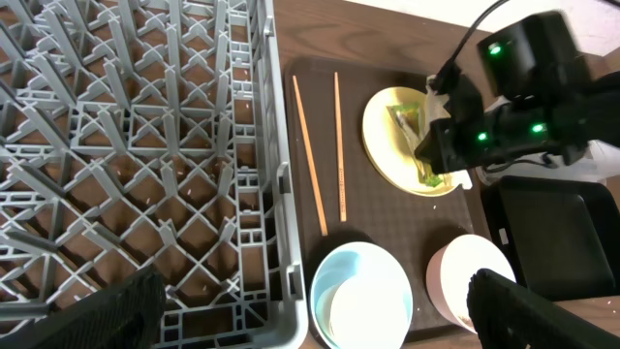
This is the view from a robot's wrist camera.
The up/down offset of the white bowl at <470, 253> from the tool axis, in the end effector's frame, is 19.7 centimetres down.
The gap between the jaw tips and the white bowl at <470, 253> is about 37.7 centimetres.
